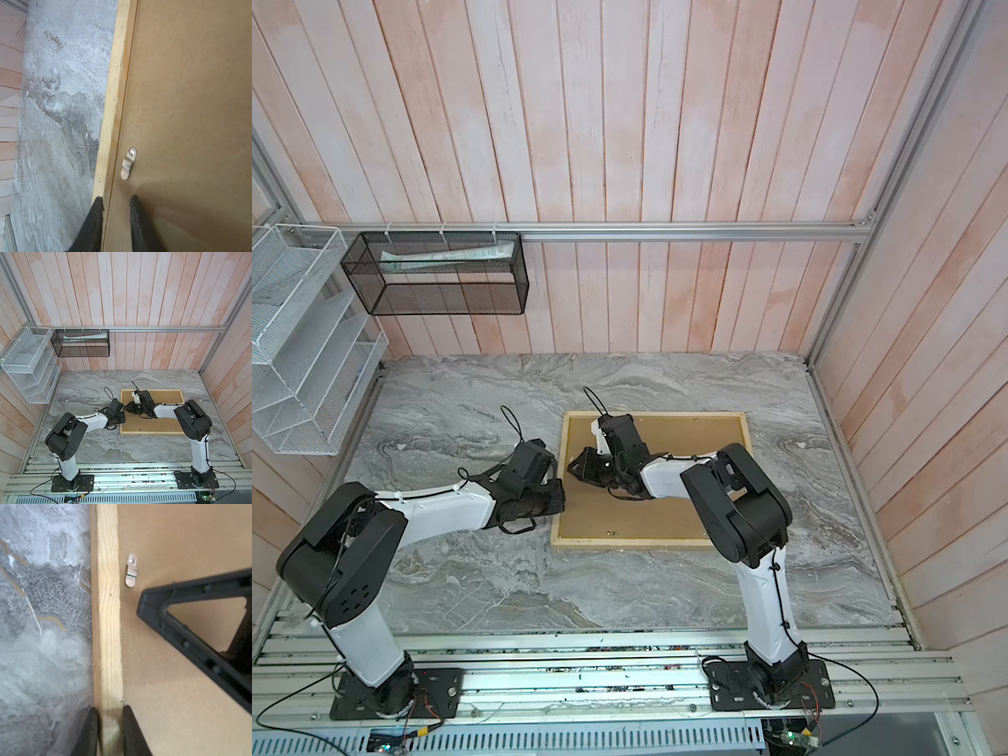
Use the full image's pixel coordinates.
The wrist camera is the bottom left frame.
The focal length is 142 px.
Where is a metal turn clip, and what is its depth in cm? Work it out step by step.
Location: (131, 570)
Opposite edges: (130, 587), (133, 553)
Size in the image = sqrt((133 - 130)^2 + (587 - 553)^2) = 34 px
Actual size ≈ 2.4 cm
Distance = focal length * actual size / size in the image = 142 * 2.4 / 34 = 10.0 cm
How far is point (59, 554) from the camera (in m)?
0.098
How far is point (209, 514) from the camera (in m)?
0.128
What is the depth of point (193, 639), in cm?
6.6
